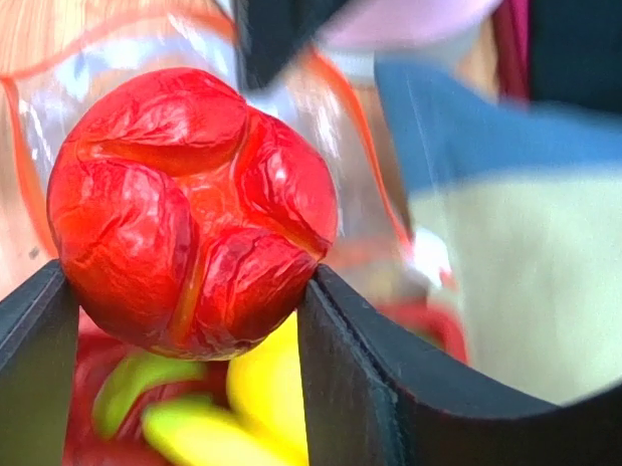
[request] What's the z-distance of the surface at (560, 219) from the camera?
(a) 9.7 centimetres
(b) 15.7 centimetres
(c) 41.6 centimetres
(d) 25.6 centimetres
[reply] (c) 41.6 centimetres
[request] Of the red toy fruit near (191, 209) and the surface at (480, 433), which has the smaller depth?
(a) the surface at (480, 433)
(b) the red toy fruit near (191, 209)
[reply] (a) the surface at (480, 433)
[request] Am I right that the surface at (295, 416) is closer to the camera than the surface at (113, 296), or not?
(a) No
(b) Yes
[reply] (a) No
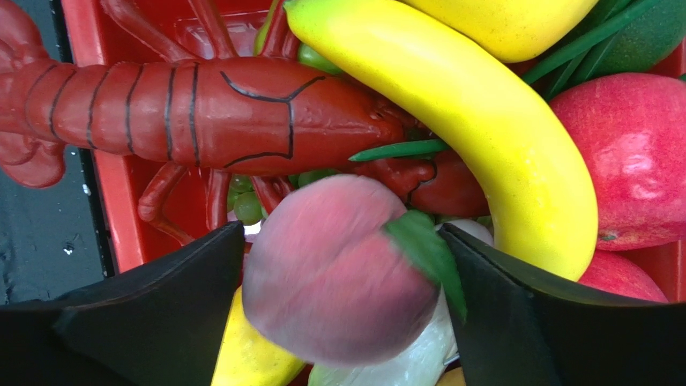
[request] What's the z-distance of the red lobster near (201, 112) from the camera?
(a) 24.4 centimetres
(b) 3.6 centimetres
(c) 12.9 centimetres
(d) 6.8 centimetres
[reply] (c) 12.9 centimetres
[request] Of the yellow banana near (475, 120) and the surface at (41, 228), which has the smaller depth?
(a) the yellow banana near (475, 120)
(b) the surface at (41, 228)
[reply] (a) the yellow banana near (475, 120)
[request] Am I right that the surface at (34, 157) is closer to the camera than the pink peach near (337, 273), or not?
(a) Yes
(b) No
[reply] (b) No
